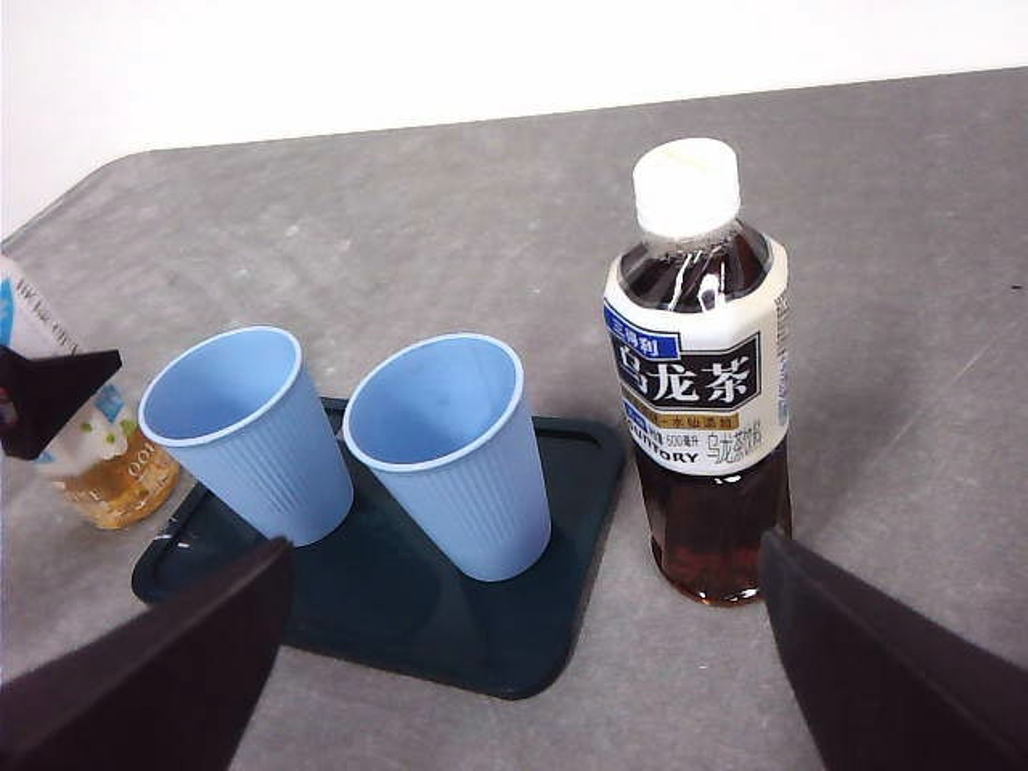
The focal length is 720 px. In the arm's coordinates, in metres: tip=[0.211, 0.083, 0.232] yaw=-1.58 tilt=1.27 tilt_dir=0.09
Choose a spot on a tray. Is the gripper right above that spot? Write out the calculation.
Tray: pixel (379, 601)
Spot straight below the gripper: below the picture
Gap right in the picture ≈ -0.137 m
Gap up in the picture ≈ 0.141 m
Picture right, in the arm's axes = (cos(yaw), sin(yaw)) = (cos(-1.58), sin(-1.58)) = (-0.009, -1.000)
Picture up, in the arm's axes = (-sin(yaw), cos(yaw)) = (1.000, -0.009)
Move = gap right * picture right + gap up * picture up = -0.137 * (-0.009, -1.000) + 0.141 * (1.000, -0.009) = (0.142, 0.136) m
Target = tip + move = (0.211, 0.083) + (0.142, 0.136) = (0.353, 0.219) m
Distance to move = sqrt(0.142^2 + 0.136^2) = 0.197 m
Lined up (within 0.02 m)? 0.197 >= 0.02, so no
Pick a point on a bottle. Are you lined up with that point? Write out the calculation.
Bottle: pixel (694, 297)
Spot straight below the gripper: below the picture
Gap right in the picture ≈ 0.042 m
Gap up in the picture ≈ 0.110 m
Picture right, in the arm's axes = (cos(yaw), sin(yaw)) = (cos(-1.58), sin(-1.58)) = (-0.009, -1.000)
Picture up, in the arm's axes = (-sin(yaw), cos(yaw)) = (1.000, -0.009)
Move = gap right * picture right + gap up * picture up = 0.042 * (-0.009, -1.000) + 0.110 * (1.000, -0.009) = (0.110, -0.043) m
Target = tip + move = (0.211, 0.083) + (0.110, -0.043) = (0.321, 0.040) m
Distance to move = sqrt(0.110^2 + (-0.043)^2) = 0.118 m
Lined up (within 0.02 m)? 0.118 >= 0.02, so no
